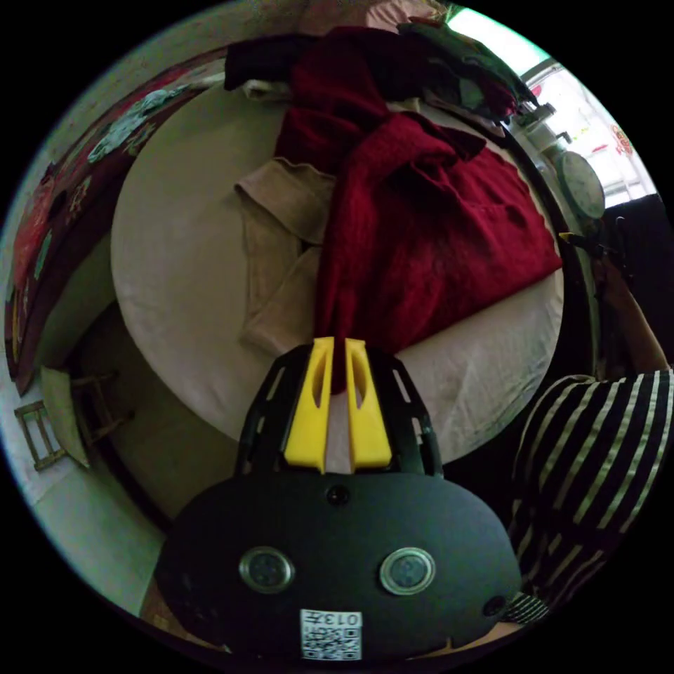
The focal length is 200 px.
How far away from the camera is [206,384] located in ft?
0.600

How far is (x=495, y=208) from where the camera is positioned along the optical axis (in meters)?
0.244

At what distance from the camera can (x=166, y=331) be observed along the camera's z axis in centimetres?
17.3

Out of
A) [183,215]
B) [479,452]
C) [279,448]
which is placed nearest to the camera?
[279,448]

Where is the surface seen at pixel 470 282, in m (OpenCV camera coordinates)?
(0.177, -0.081, 0.228)

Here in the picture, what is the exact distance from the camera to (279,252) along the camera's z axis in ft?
0.621

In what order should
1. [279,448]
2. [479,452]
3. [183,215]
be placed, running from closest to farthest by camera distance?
[279,448], [183,215], [479,452]

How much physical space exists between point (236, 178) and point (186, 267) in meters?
0.131

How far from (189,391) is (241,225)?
19.4 centimetres

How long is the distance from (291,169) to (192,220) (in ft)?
0.441

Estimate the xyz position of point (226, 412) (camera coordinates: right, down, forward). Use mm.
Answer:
(-124, 77, 187)

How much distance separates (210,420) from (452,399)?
305 mm

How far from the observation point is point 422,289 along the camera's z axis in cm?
20.8

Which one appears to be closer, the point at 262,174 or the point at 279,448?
the point at 279,448

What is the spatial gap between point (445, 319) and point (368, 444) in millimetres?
216

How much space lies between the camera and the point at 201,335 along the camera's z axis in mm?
181

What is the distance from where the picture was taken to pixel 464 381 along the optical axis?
0.799 ft

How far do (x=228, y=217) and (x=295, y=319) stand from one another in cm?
14.8

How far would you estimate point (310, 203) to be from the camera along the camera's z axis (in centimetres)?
18.9

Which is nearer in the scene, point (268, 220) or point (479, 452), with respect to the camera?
point (268, 220)

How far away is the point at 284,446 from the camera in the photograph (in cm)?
6.5

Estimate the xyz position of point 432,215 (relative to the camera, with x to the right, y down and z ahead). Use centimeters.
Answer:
(12.0, -16.3, 20.9)

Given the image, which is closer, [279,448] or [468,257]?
[279,448]
